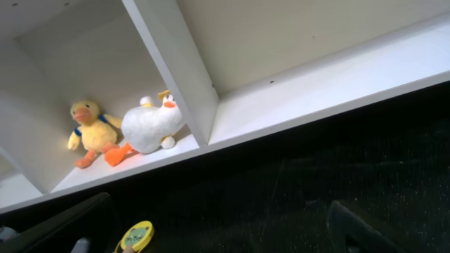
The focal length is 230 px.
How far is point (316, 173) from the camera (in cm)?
32.8
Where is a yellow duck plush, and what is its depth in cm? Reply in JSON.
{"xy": [97, 135], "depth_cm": 45.6}
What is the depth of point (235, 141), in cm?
32.1
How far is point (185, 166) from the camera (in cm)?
48.3
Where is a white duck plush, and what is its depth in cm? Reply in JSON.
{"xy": [152, 123], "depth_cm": 35.2}
